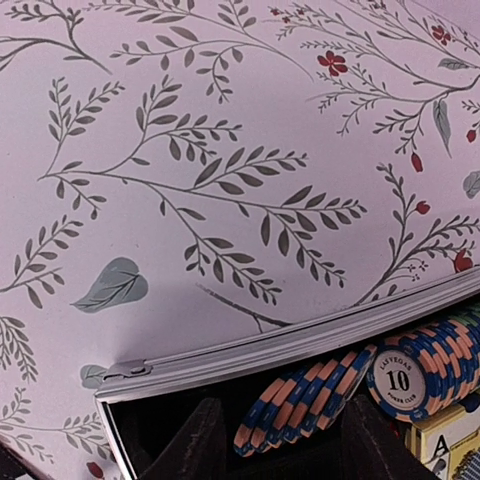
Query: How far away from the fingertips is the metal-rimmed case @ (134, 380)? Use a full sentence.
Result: The separation between the fingertips and the metal-rimmed case measures 5.0cm.
